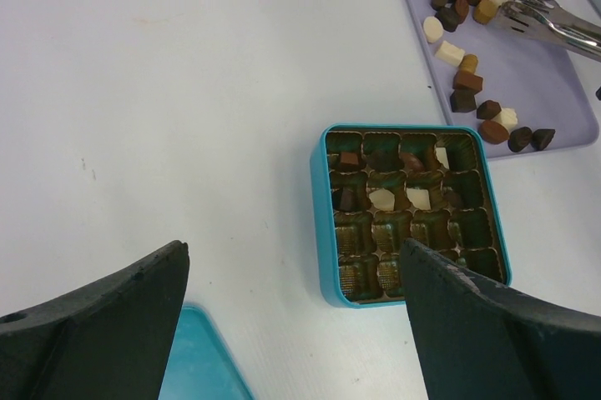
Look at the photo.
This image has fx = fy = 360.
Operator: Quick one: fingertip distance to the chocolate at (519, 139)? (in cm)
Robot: 42.8
